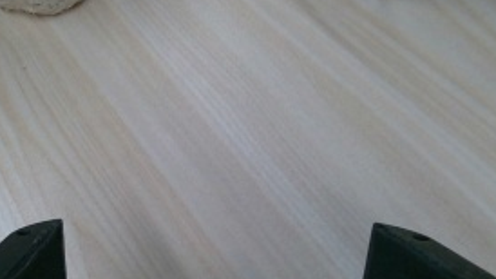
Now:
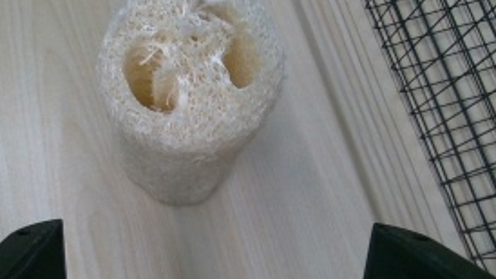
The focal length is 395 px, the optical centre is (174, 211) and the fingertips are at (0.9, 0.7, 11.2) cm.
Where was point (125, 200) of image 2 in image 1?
[5, 30]
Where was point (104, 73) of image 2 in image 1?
out of view
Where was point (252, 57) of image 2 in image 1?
out of view
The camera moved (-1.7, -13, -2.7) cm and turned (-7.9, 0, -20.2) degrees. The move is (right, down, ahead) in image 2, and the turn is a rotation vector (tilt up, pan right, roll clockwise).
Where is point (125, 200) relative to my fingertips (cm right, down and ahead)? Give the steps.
Match in image 1: (5, 30)
Lens distortion: small
Corrected for the turn = (5, 30) rotated by (7.9, 0, 20.2) degrees = (79, -93)
Parallax in y = -93 − 200 = -293 px
Pixels from centre = -93 − 211 = -304 px
Depth = (focal length × move down − pixels from centre × move ahead) ÷ parallax = (395 × (-13) − (-304) × (-2.7)) ÷ (-293) = (-5135 − 820.8) ÷ (-293) = -5955.8 ÷ (-293) = 20.3 cm
Right of the camera = (x − centre x) × depth ÷ focal length = (125 − 174) × 20.3 ÷ 395 = -2.5 cm
Down from the camera = (y − centre y) × depth ÷ focal length = (200 − 211) × 20.3 ÷ 395 = -0.6 cm
From the fingertips = (right, down, depth) − fingertips = (-2.5, -0.6, 20.3) − (0.9, 0.7, 11.2) = (-3.4, -1.3, 9.1) cm
If I closed now, would that point be between the fingertips? no
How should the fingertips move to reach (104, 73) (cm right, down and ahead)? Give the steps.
Match in image 1: out of view, so can't triangulate
Depth ≈ 12.8 cm
Right of the camera = (x − centre x) × depth ÷ focal length = (104 − 174) × 12.8 ÷ 395 = -2.3 cm
Down from the camera = (y − centre y) × depth ÷ focal length = (73 − 211) × 12.8 ÷ 395 = -4.5 cm
From the fingertips = (right, down, depth) − fingertips = (-2.3, -4.5, 12.8) − (0.9, 0.7, 11.2) = (-3.2, -5.2, 1.6) cm
If I closed now, would that point be between the fingertips? no
